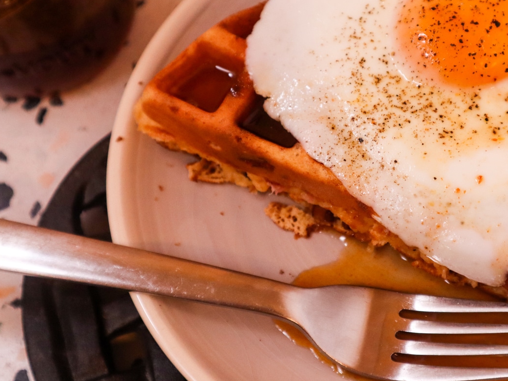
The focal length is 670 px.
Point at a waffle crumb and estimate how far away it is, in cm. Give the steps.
Position in the image: (291, 218)
Edges: (265, 207), (315, 229)
Span in the image = √((315 − 265)² + (229 − 207)²) = 55 px
True span ≈ 1.7 cm
Depth = focal length × true span / span in the image = 670 × 1.7 / 55 = 20.7 cm
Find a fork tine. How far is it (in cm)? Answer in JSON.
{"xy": [454, 373], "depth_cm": 18.0}
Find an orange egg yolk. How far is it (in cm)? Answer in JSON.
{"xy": [466, 28], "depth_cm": 19.7}
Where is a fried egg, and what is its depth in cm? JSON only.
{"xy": [445, 111], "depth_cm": 19.1}
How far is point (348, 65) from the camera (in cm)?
20.0
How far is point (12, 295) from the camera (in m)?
0.217
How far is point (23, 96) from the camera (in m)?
0.253
